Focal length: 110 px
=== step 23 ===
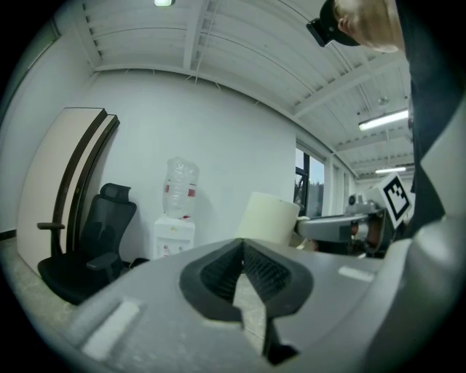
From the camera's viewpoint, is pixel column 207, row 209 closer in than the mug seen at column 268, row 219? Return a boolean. false
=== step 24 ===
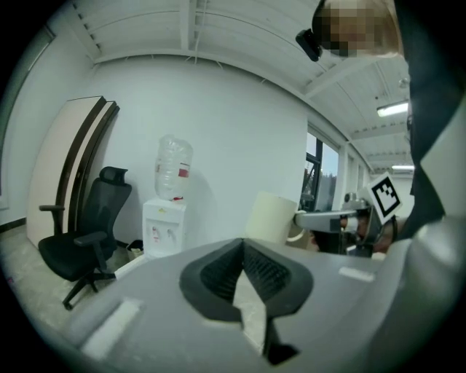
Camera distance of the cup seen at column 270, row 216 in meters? 0.19
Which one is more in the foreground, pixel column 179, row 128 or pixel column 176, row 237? pixel column 176, row 237
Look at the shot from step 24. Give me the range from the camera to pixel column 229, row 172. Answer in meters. 1.23
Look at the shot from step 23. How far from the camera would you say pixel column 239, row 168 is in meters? 1.42
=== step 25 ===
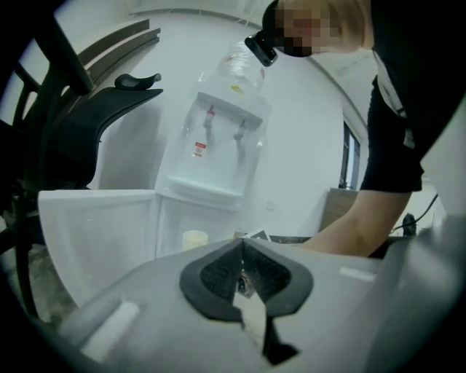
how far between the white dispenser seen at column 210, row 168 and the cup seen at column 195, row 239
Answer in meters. 0.23
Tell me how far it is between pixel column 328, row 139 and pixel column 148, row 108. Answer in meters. 1.90
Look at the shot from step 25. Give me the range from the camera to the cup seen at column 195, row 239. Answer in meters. 0.31
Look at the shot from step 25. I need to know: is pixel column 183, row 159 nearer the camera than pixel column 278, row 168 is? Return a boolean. true
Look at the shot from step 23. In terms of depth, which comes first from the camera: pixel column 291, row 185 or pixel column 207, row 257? pixel column 207, row 257
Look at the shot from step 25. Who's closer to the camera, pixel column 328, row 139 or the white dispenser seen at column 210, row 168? white dispenser seen at column 210, row 168
